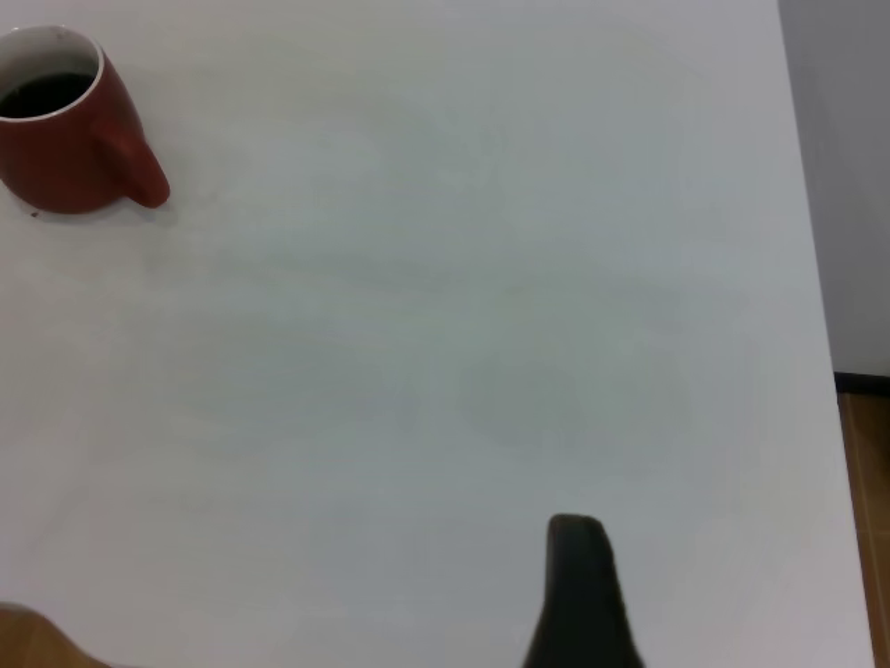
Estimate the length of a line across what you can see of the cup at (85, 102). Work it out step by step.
True span ~ 11.1 cm
Edges: (85, 36), (85, 213)
Span in the image = 213 - 36 = 177 px
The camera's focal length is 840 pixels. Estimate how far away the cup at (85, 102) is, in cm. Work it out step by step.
Depth = focal length * true span / span in the image = 840 * 11.1 / 177 = 52.7 cm
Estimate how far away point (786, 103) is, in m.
0.654
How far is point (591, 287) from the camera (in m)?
0.566
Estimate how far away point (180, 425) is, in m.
0.503
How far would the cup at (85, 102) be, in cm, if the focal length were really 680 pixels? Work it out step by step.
Depth = focal length * true span / span in the image = 680 * 11.1 / 177 = 42.6 cm
